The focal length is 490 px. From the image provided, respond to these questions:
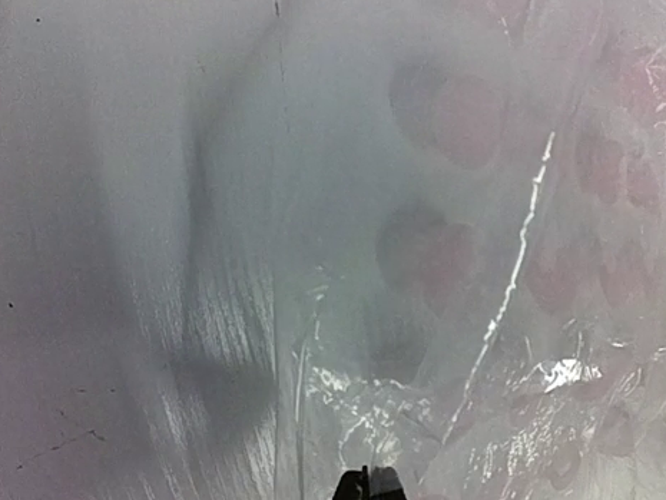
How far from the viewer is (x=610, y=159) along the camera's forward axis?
0.585 ft

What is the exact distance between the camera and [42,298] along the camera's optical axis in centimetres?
9.0

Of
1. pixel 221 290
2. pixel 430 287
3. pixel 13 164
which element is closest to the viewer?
pixel 13 164

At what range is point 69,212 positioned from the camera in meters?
0.09

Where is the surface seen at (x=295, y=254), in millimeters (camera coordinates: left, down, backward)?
(9, 1, -116)

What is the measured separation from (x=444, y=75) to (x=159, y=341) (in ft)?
0.34

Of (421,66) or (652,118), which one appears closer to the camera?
(421,66)

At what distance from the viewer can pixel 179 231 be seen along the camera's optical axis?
0.10 metres

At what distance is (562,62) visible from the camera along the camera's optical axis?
159mm

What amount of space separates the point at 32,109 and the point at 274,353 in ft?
0.26

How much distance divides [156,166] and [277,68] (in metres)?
0.04

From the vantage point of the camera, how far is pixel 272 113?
111mm

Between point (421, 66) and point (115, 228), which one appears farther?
point (421, 66)

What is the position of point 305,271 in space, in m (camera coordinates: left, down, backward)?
(0.007, 0.005, -0.118)

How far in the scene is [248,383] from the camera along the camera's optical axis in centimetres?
11.3

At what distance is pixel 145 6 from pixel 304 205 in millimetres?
60

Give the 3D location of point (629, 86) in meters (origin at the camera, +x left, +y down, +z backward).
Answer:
(-0.134, -0.074, -0.184)

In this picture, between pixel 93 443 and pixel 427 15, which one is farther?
pixel 427 15

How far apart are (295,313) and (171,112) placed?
5.5 centimetres

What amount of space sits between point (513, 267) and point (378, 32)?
86 mm

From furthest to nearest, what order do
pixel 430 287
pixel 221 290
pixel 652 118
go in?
pixel 652 118, pixel 430 287, pixel 221 290

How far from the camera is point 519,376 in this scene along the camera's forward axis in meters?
0.16

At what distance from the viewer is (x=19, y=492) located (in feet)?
0.29
